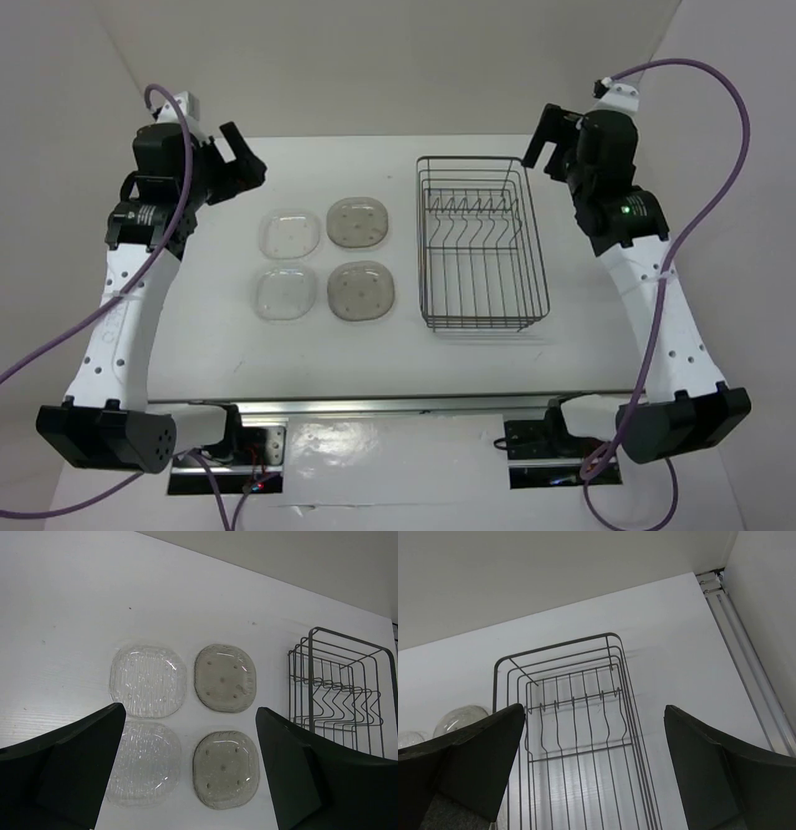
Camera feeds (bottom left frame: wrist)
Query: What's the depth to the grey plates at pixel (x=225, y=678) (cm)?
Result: 52.4 cm
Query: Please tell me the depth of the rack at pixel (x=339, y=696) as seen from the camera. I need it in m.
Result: 0.627 m
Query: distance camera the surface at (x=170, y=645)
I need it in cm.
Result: 49.5 cm
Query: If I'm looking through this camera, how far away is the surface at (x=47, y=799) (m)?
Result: 0.076 m
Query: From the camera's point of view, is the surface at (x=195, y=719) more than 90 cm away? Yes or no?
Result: no
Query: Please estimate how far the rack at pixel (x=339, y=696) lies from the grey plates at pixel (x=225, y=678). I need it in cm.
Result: 32.6 cm
